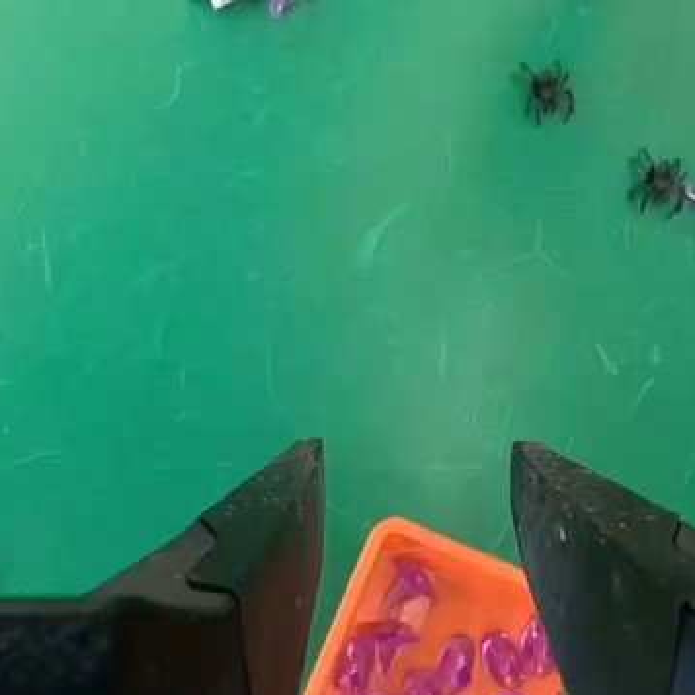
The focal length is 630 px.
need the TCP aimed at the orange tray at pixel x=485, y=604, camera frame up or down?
Direction: down.
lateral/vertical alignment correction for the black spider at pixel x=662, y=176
You'd go 0.131 meters to the right and 0.034 meters up.
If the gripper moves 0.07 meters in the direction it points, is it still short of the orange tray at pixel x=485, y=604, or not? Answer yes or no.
yes
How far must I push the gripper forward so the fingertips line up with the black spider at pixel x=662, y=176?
The black spider at pixel x=662, y=176 is 0.212 meters ahead.
